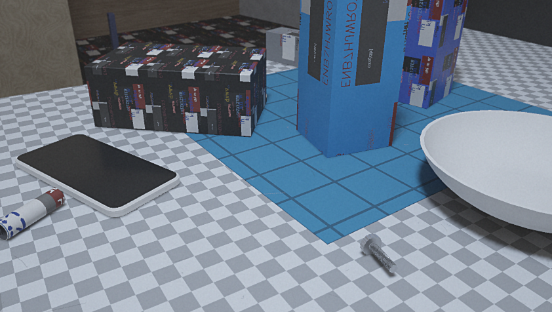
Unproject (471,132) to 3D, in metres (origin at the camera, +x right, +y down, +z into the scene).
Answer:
(0.178, -0.022, 0.425)

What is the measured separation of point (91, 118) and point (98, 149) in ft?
0.331

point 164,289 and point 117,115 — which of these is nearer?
point 164,289

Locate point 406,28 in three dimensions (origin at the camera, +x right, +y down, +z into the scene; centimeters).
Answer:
(11.3, -11.0, 40.1)

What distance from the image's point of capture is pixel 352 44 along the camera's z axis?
0.387 m

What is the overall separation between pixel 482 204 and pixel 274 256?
5.66 inches

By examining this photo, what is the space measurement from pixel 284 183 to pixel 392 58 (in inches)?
5.75

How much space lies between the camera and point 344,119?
418 millimetres

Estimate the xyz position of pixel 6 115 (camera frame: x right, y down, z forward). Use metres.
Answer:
(-0.298, -0.045, 0.516)

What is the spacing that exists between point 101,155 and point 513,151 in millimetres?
370

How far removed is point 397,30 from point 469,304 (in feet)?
0.762

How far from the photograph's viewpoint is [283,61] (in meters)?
0.701

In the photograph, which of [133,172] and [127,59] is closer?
[133,172]

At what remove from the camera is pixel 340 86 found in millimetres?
401

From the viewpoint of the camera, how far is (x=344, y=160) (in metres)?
0.427

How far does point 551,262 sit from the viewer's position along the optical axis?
30.3cm

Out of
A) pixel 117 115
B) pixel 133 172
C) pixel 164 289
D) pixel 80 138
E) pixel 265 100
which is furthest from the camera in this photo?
pixel 265 100

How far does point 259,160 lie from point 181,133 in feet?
0.335

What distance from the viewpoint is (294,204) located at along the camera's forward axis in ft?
1.183

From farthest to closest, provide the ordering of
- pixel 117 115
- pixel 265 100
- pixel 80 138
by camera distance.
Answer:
pixel 265 100 > pixel 117 115 > pixel 80 138

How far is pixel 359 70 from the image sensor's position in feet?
1.316

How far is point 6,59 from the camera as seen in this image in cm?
152.0
